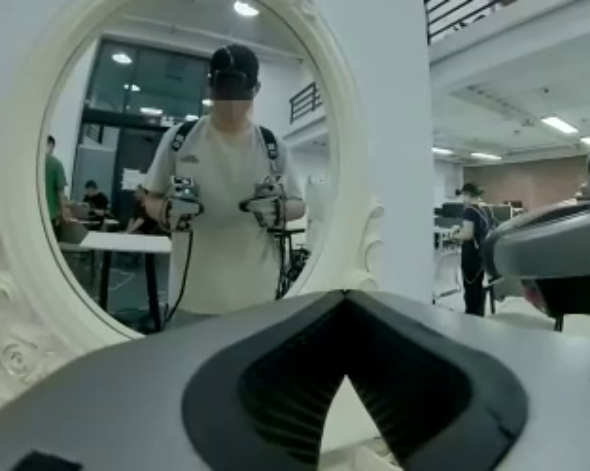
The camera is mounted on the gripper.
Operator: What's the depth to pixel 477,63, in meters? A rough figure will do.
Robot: 2.13 meters
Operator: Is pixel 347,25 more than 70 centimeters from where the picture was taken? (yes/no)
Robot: no
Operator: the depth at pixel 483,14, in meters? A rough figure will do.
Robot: 2.09 meters
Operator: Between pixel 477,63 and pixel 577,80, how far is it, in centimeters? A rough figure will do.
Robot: 161 centimeters
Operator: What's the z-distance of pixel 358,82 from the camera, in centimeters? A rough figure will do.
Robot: 46 centimeters
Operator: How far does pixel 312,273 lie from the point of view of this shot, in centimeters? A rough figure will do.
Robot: 49 centimeters
